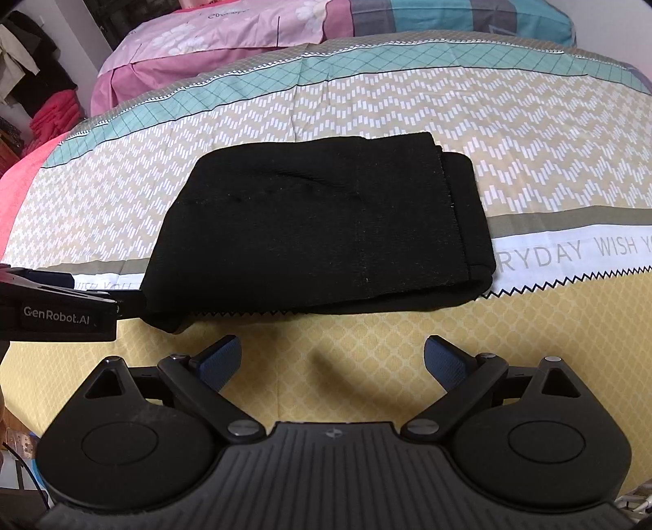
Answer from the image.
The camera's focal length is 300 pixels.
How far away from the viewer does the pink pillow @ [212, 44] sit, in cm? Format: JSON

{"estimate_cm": 73.6}

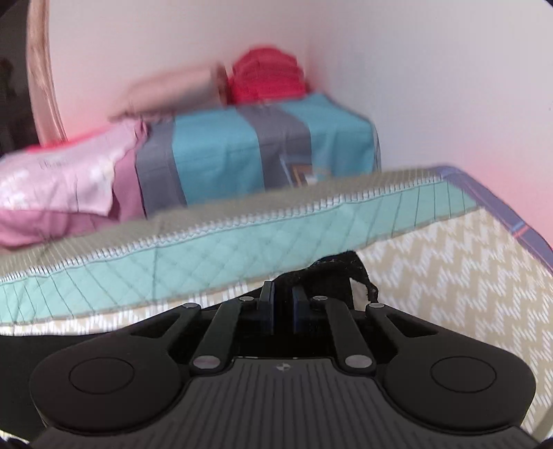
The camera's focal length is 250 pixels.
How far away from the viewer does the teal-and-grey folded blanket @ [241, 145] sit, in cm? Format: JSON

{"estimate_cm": 73.7}

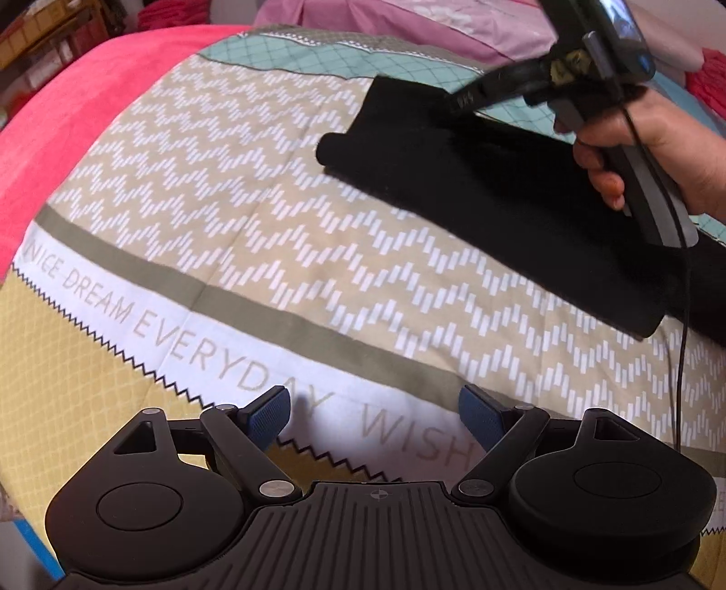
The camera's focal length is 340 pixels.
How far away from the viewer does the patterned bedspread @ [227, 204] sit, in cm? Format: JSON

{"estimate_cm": 24.3}

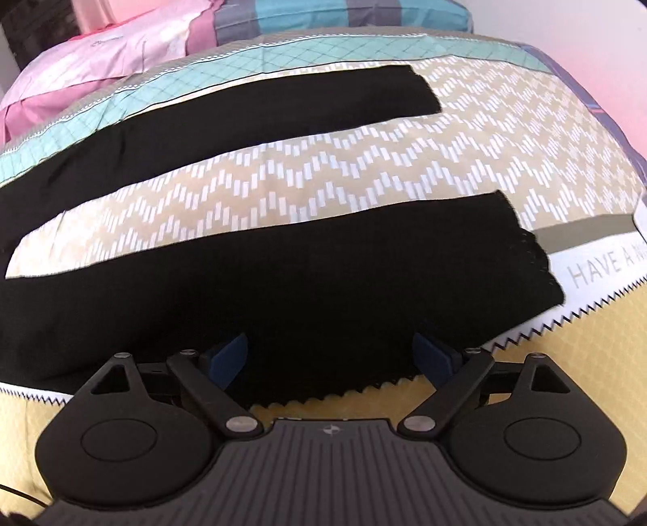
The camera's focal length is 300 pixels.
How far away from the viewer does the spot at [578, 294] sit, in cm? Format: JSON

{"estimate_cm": 15.1}

